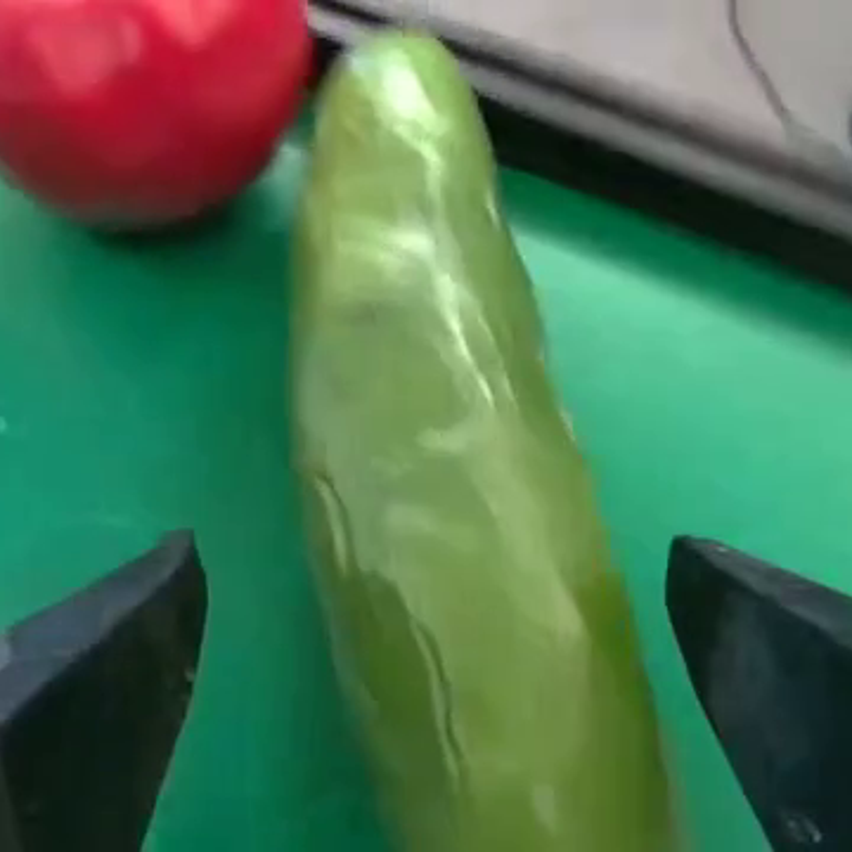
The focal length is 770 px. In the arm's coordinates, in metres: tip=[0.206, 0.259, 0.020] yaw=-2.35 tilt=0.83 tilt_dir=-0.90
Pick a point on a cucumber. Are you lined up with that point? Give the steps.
Cucumber: at (450, 474)
Going straight down, the gripper lands at: (442, 567)
Gap right in the picture ≈ -0.001 m
Gap up in the picture ≈ 0.011 m
Picture right, in the arm's axes = (cos(yaw), sin(yaw)) = (cos(-2.35), sin(-2.35)) = (-0.703, -0.711)
Picture up, in the arm's axes = (-sin(yaw), cos(yaw)) = (0.711, -0.703)
Move = gap right × picture right + gap up × picture up = -0.001 × (-0.703, -0.711) + 0.011 × (0.711, -0.703) = (0.009, -0.007) m
Target = tip + move = (0.206, 0.259) + (0.009, -0.007) = (0.215, 0.252) m
Distance to move = √(0.009² + (-0.007)²) = 0.011 m
Lined up (within 0.02 m)? 0.011 < 0.02, so yes
